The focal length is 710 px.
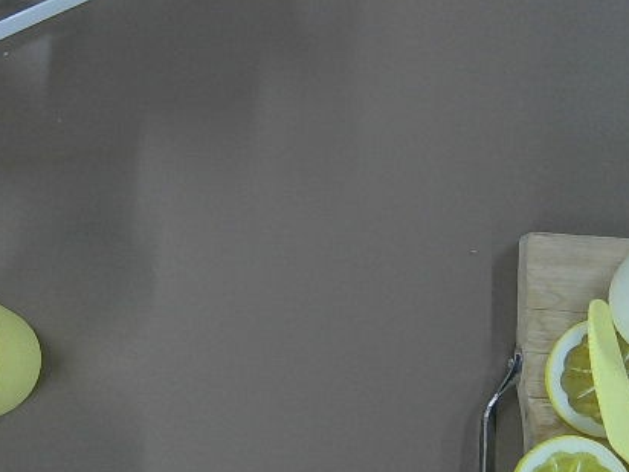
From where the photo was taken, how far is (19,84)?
1.320 ft

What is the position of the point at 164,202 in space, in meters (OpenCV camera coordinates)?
(-0.083, -0.019, 0.390)

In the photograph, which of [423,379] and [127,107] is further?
[127,107]

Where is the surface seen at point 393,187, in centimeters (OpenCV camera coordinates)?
(4.3, -2.7, 39.3)

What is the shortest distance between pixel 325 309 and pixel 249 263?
48 mm

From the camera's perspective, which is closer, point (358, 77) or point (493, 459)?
point (493, 459)

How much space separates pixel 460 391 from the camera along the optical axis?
372 millimetres

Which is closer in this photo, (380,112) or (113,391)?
(113,391)

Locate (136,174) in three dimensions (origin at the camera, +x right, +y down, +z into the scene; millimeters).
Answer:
(-99, -34, 393)

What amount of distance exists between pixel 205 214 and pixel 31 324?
11.1cm

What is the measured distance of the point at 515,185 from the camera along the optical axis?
39.4 cm

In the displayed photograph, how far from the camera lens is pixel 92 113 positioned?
1.311 feet

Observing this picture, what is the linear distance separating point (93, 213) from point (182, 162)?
0.184 feet

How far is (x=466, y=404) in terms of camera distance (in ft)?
1.22

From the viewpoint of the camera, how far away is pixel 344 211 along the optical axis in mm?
390

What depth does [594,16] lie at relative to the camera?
0.41 m

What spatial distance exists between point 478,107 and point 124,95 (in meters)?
0.20

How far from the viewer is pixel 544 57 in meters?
0.41

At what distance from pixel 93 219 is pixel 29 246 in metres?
0.04

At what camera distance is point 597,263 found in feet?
1.21

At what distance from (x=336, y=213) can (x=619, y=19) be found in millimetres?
196
